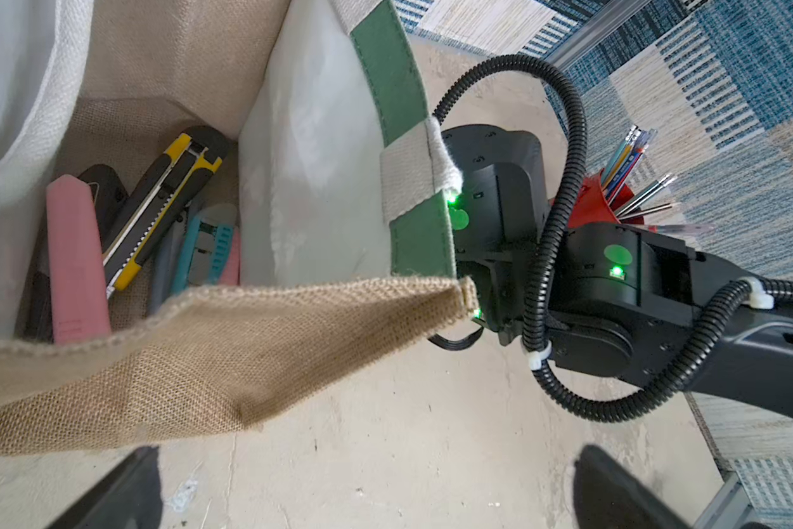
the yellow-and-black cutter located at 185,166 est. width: 1.3in
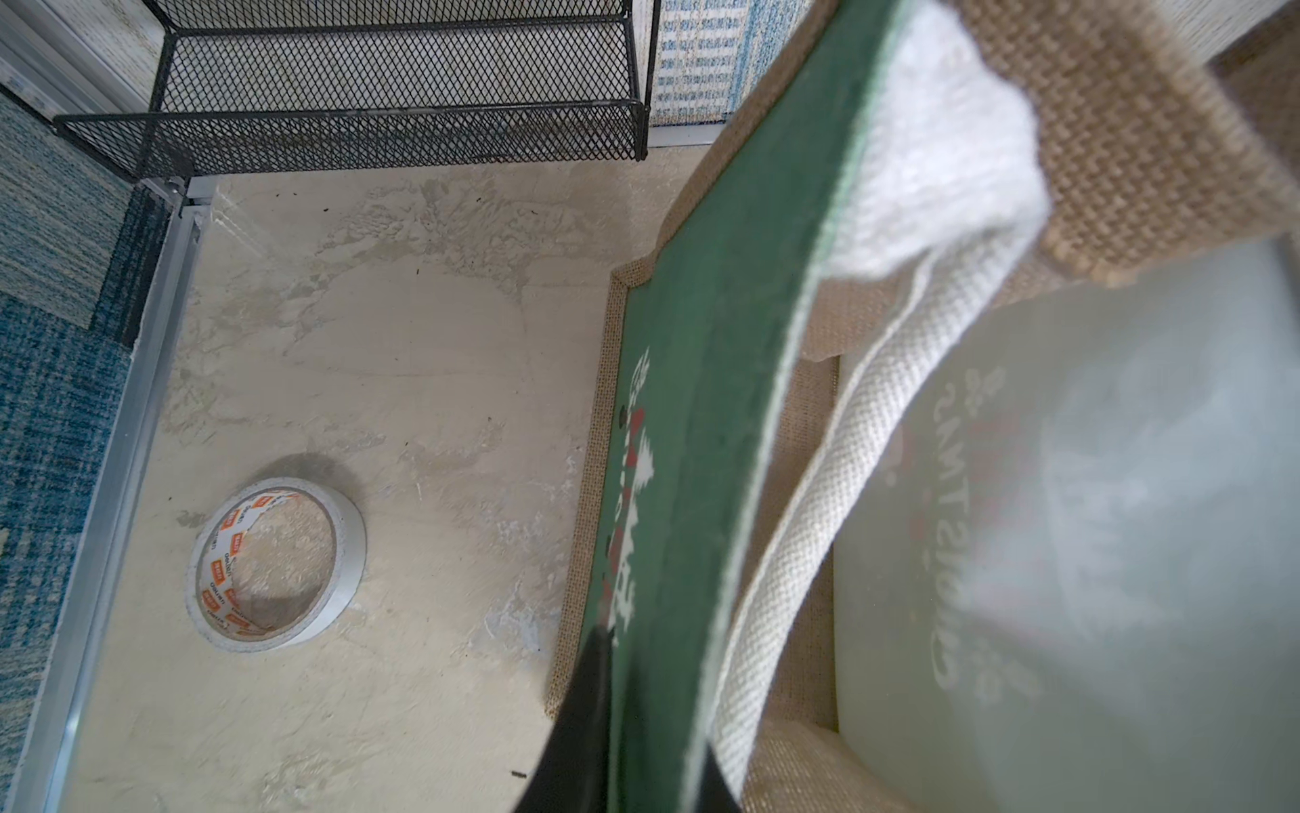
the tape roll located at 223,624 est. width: 3.8in
